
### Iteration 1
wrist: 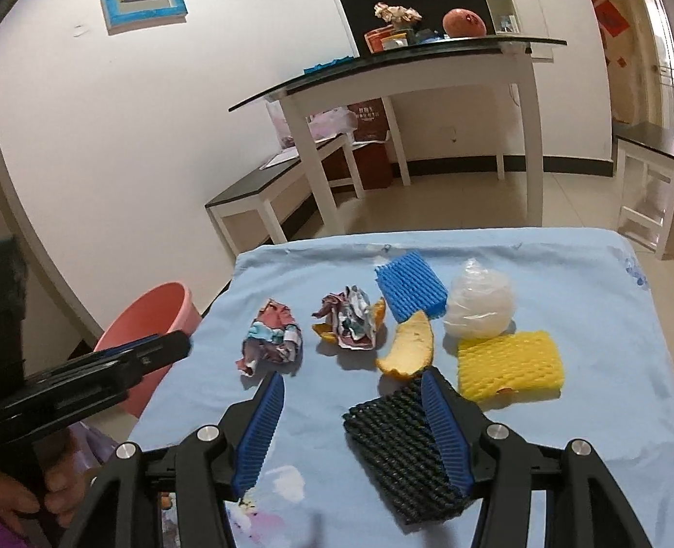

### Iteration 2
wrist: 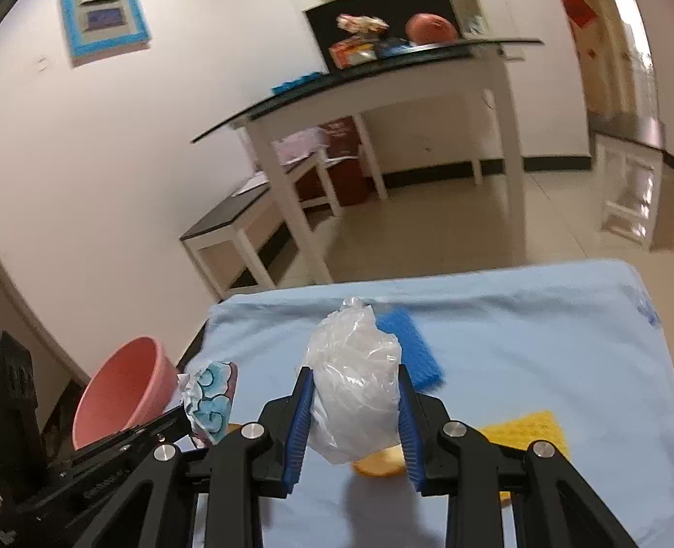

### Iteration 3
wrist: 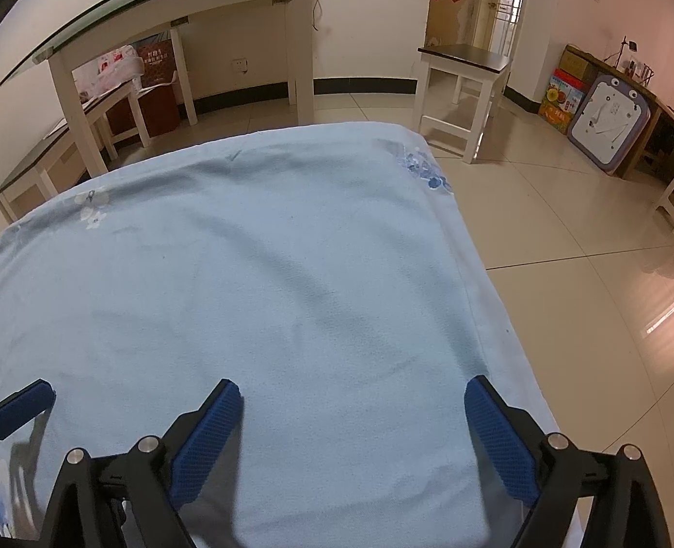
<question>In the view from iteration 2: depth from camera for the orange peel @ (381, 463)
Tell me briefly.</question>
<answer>16.5 cm, roughly.</answer>
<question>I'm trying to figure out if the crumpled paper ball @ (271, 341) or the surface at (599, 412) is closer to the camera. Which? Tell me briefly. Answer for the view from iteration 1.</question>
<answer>The surface at (599, 412) is nearer.</answer>
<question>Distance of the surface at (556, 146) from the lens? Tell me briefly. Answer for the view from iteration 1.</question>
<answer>I'd estimate 136.0 cm.</answer>
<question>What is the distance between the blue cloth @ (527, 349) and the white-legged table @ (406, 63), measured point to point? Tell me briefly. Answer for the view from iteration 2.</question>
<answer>It comes to 58.6 cm.</answer>
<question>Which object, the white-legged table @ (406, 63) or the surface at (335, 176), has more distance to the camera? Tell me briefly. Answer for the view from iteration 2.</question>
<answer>I'd go with the surface at (335, 176).</answer>
